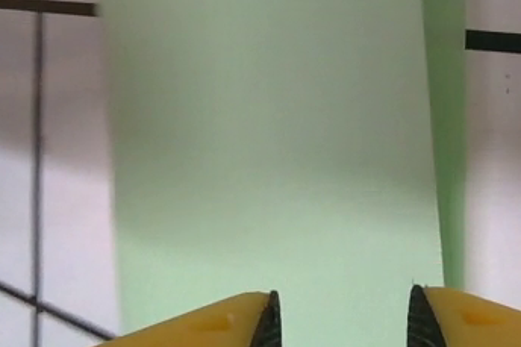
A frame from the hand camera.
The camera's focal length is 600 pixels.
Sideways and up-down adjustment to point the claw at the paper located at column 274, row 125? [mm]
left: 16mm; up: 2mm
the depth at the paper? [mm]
146mm
